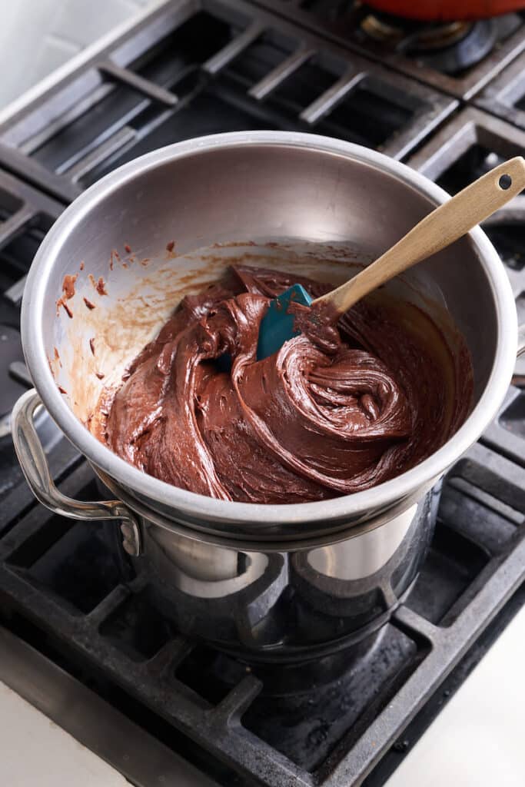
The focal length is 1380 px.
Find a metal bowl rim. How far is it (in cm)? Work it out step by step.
Position in the image: (250, 509)
Edge pixels: (25, 312), (510, 379)
Size in the image = √((510 − 25)² + (379 − 312)²) = 490 px
True size ≈ 22.5 cm
Distance = focal length × true size ÷ size in the image = 1380 × 22.5 ÷ 490 = 63.4 cm
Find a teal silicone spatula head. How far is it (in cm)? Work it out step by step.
Position in the image: (280, 321)
Edge pixels: (259, 360), (300, 284)
Size in the image = √((300 − 259)² + (360 − 284)²) = 86 px
True size ≈ 4.7 cm
Distance = focal length × true size ÷ size in the image = 1380 × 4.7 ÷ 86 = 75.4 cm
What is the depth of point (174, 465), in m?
0.699
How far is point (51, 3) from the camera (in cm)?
109.6
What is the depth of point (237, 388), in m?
0.727
